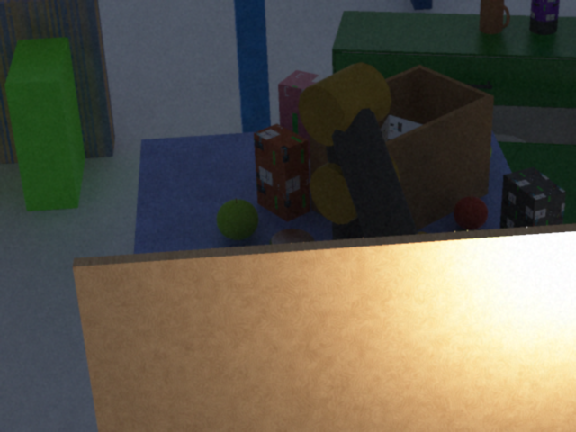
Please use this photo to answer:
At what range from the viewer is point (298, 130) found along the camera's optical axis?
2.481 meters

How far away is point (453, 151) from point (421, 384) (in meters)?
0.754

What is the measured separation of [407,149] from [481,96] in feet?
0.741

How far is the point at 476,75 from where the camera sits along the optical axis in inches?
129.22

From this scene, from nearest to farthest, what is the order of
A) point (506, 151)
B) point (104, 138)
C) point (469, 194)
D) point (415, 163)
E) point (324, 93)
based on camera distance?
point (324, 93)
point (415, 163)
point (469, 194)
point (506, 151)
point (104, 138)

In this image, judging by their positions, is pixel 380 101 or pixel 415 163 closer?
pixel 380 101

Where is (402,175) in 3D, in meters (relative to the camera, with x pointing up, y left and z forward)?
(0.076, -0.213, 2.268)

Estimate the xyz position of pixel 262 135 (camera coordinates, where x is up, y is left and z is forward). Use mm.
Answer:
(157, 50, 2375)

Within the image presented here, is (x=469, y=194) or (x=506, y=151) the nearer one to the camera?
(x=469, y=194)

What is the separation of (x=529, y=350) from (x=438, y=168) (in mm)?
717

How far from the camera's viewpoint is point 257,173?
242.8 centimetres

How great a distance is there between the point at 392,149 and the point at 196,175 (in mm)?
526

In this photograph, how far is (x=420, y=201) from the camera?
2336mm

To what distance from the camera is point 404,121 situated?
2.367 metres

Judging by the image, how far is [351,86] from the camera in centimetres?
202.3

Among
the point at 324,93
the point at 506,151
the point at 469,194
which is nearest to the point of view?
the point at 324,93

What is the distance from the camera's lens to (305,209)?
7.963 feet

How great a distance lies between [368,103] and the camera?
203.5 centimetres

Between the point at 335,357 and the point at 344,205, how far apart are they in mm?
485

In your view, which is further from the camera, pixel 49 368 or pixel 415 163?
pixel 49 368

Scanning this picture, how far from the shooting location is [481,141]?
2.390 meters

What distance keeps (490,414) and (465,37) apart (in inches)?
71.39

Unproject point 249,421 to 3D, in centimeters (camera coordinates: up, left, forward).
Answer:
(-28.7, 5.3, 170.4)
